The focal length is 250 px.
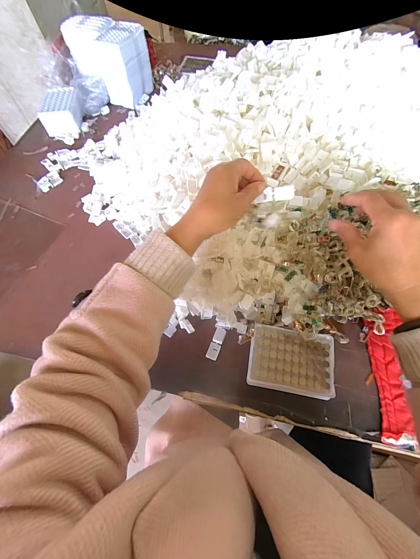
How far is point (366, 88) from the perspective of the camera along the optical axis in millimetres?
486

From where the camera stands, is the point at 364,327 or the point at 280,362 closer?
the point at 280,362

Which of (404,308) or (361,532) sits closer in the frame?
(361,532)

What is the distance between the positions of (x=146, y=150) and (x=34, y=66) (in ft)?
2.378

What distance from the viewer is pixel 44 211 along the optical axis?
617 millimetres

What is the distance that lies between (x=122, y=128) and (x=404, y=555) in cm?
86.4

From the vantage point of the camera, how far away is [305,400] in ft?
1.318

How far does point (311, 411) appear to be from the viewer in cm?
39.4

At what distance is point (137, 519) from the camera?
175 mm

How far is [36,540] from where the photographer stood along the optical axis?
0.143 metres

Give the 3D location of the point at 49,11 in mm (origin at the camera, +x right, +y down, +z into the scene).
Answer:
(-499, -832, 778)

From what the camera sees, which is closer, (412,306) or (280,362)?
(412,306)

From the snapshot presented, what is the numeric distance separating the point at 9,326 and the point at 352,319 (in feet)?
2.116

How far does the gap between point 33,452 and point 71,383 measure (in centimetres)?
5.6

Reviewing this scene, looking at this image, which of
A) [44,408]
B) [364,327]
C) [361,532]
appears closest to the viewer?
[361,532]

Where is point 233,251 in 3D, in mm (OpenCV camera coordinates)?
(40, -48, 425)

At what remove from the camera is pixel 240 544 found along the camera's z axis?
0.559 ft

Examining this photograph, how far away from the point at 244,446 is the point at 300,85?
1.934ft

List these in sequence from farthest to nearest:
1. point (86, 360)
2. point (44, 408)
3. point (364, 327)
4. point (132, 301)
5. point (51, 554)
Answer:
point (364, 327) → point (132, 301) → point (86, 360) → point (44, 408) → point (51, 554)

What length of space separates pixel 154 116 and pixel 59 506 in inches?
25.69

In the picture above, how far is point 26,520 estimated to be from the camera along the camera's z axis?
0.526 ft

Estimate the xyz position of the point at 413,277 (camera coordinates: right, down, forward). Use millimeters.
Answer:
(213, -2, 263)

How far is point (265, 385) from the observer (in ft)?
1.263
